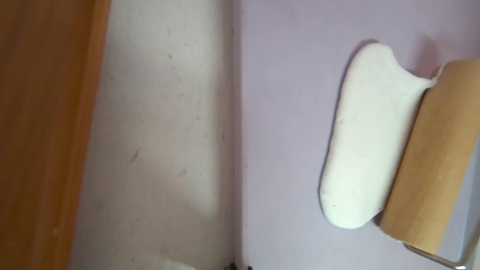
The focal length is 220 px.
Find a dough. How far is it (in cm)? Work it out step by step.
Location: (381, 94)
Edges: (331, 222), (397, 62)
Apparent size = sqrt((397 - 331)**2 + (222 - 62)**2) = 173 px
Real size ~ 9.6 cm
Distance from the camera = focal length * real size / apparent size = 220 * 9.6 / 173 = 12.2 cm
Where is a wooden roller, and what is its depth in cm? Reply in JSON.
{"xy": [445, 132], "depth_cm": 12.8}
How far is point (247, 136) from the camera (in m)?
0.090
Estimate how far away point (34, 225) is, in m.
0.061
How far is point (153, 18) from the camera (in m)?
0.071
